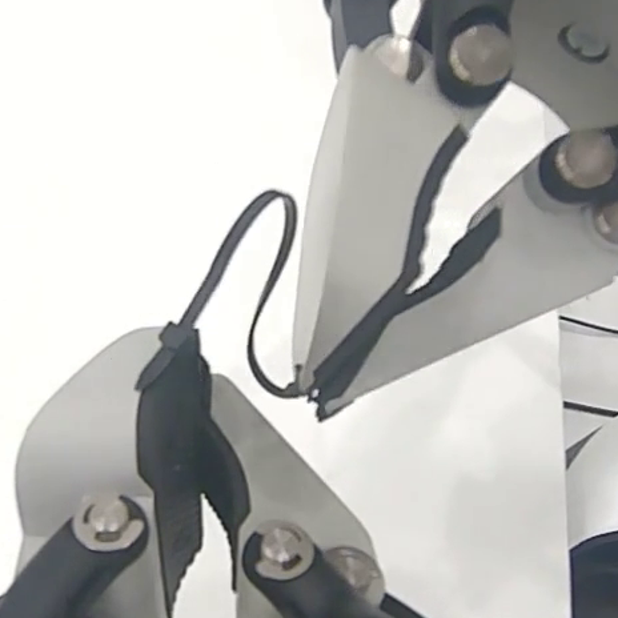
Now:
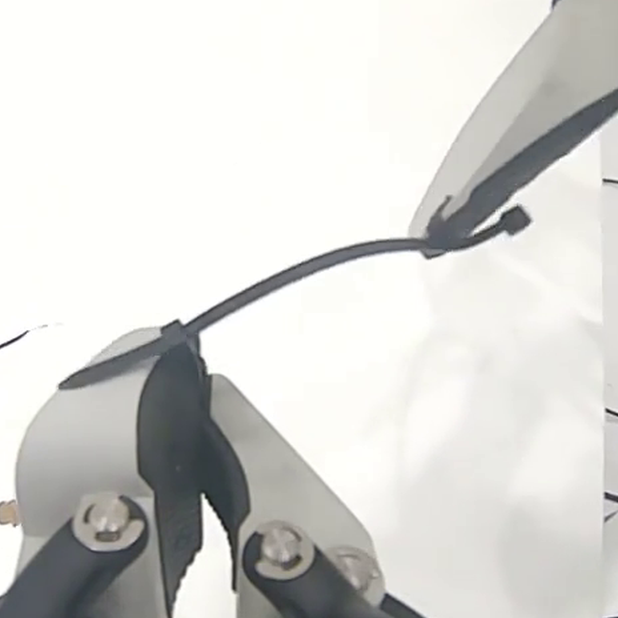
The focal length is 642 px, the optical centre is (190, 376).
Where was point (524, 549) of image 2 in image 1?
[478, 485]
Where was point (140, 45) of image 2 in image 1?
[44, 2]
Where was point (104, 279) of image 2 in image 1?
[25, 255]
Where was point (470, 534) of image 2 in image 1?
[422, 476]
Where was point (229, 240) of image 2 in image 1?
[152, 198]
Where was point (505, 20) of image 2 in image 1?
out of view
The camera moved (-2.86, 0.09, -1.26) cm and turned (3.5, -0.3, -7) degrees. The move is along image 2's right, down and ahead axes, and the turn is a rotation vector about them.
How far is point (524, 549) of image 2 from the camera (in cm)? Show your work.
Same point in image 1: (478, 485)
Lens distortion: small
Corrected for the turn = (478, 485) rotated by (-3.5, 0.3, 7) degrees = (468, 561)
Shift in x = 468 - 524 = -56 px
Pixels from centre = 468 - 190 = 278 px
Depth = (focal length * move right - pixels from centre * move ahead) / shift = (642 * (-2.86) - 278 * (-1.26)) / (-56) = (-1836.12 - (-350.28)) / (-56) = -1485.84 / (-56) = 26.5 cm
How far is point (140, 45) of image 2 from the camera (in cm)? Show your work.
Same point in image 1: (44, 2)
Lens distortion: too large to triangulate
Depth by eye ≈ 42.7 cm
